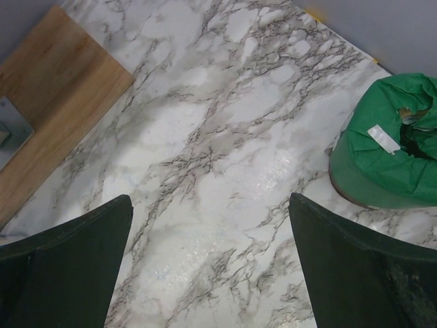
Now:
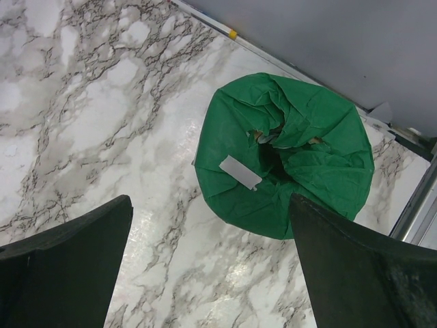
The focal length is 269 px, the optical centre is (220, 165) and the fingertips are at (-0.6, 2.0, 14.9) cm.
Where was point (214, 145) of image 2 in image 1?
[366, 116]
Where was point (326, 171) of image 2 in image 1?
out of view
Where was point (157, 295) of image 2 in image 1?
[261, 250]
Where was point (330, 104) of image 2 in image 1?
out of view
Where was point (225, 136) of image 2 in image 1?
[377, 112]
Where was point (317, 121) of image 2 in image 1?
out of view
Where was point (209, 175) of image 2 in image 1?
[356, 137]
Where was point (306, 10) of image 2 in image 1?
out of view
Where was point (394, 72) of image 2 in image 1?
out of view
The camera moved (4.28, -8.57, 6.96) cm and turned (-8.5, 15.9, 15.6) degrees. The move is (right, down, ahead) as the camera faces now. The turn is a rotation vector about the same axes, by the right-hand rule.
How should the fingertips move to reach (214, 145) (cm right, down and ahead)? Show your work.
Same point in image 1: (366, 116)
Lens distortion: small
With the camera's turn undone = (366, 116) rotated by (8.5, -15.9, -15.6) degrees = (263, 54)
Shift in y = 54 - 145 = -91 px
Pixels from centre = 54 - 165 = -111 px
Depth = (focal length × move down - pixels from centre × move ahead) / shift = (269 × (-8.57) - (-111) × 6.96) / (-91) = (-2305.33 - (-772.56)) / (-91) = -1532.77 / (-91) = 16.8 cm
Right of the camera = (x - centre x) × depth / focal length = (214 - 220) × 16.8 / 269 = -0.4 cm
Down from the camera = (y - centre y) × depth / focal length = (145 - 165) × 16.8 / 269 = -1.2 cm
Offset = (right, down, depth) - fingertips = (-0.4, -1.2, 16.8) - (-0.6, 2.0, 14.9) = (0.2, -3.2, 1.9) cm
Between the fingers? no
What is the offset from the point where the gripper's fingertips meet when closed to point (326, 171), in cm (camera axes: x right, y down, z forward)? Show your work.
Same point in image 1: out of view, so can't triangulate
Estimated depth ≈ 16.2 cm
Right of the camera = (x - centre x) × depth / focal length = (326 - 220) × 16.2 / 269 = 6.4 cm
Down from the camera = (y - centre y) × depth / focal length = (171 - 165) × 16.2 / 269 = 0.4 cm
Offset = (right, down, depth) - fingertips = (6.4, 0.4, 16.2) - (-0.6, 2.0, 14.9) = (7.0, -1.6, 1.3) cm
Between the fingers? no
